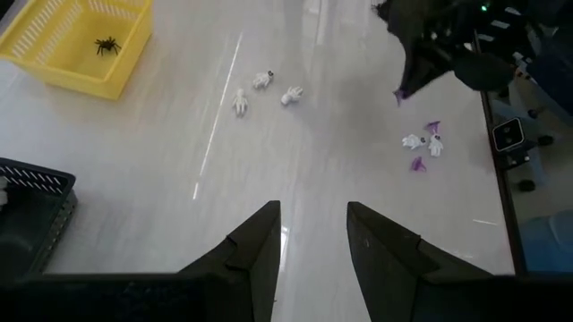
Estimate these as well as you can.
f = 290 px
Starting at the middle of the photo, does the path to the yellow basket @ (55, 30) head away from or towards the left border? Towards
If someone accidentally deleted half the image and the part of the yellow basket @ (55, 30) survived, which half went, right or left? Right
I want to add a text label beside the spider @ (108, 44) on its side away from the gripper. Should it go to the left or right of the spider @ (108, 44)? Left
Suppose someone pokes the spider @ (108, 44) so it slides right in the picture; does it go away from the centre or toward the centre of the frame? Toward the centre
